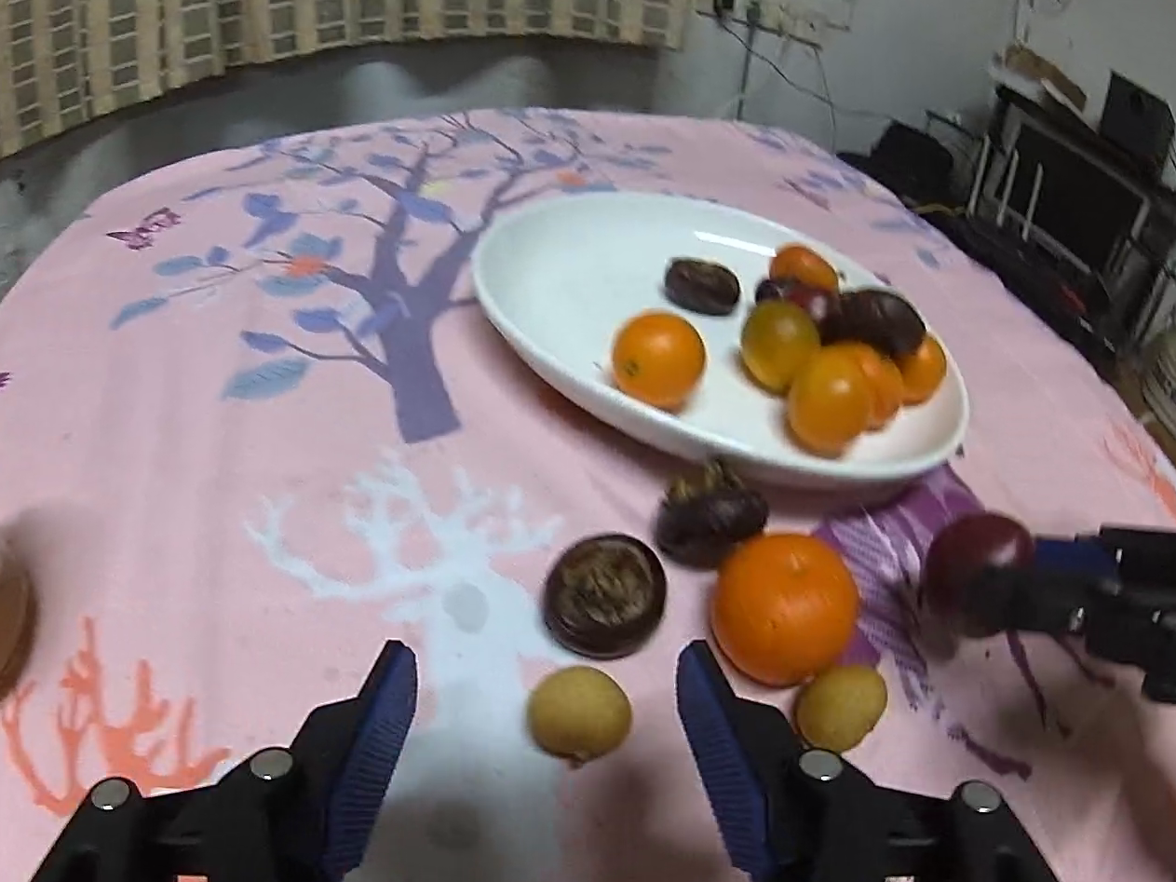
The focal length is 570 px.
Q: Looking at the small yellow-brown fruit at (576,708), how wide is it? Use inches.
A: 1 inch
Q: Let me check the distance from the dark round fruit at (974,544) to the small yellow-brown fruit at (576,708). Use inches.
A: 5 inches
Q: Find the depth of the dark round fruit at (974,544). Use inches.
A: 5 inches
